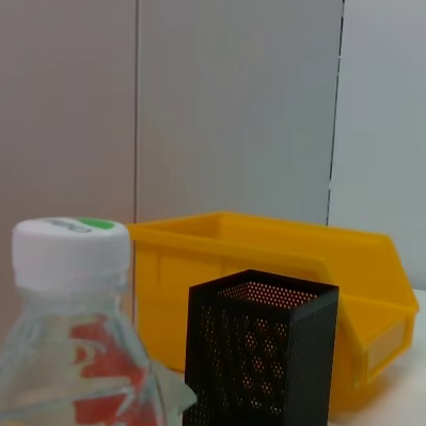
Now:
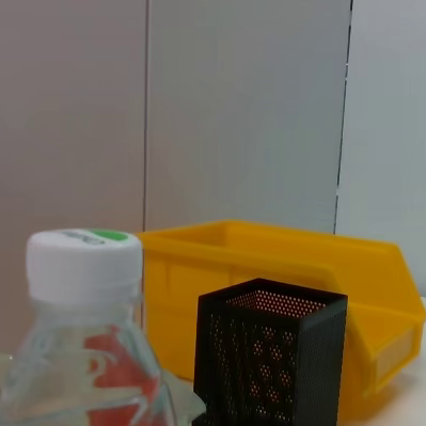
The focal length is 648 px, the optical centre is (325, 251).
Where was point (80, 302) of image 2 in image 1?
[66, 291]
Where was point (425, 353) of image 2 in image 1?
[417, 345]
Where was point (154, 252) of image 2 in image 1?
[145, 244]
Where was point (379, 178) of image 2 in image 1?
[372, 170]
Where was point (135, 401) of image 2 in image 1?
[122, 391]
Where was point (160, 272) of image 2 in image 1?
[151, 263]
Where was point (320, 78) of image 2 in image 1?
[313, 69]
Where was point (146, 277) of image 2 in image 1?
[137, 268]
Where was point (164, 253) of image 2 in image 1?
[156, 244]
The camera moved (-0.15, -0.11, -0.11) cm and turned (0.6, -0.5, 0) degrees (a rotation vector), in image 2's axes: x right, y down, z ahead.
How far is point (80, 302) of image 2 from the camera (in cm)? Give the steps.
Match in image 1: (66, 291)
Lens distortion: small
With the camera's turn undone = (66, 291) rotated by (-0.6, 0.5, 0) degrees = (72, 298)
Shift in x = 72 - 80 = -8 px, too small to triangulate
Estimated depth ≈ 18.4 cm
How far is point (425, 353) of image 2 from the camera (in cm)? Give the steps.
Match in image 1: (417, 345)
Lens distortion: small
With the camera's turn undone = (417, 345) rotated by (-0.6, 0.5, 0) degrees = (423, 352)
Shift in x = 423 - 425 = -2 px, too small to triangulate
Estimated depth ≈ 66.2 cm
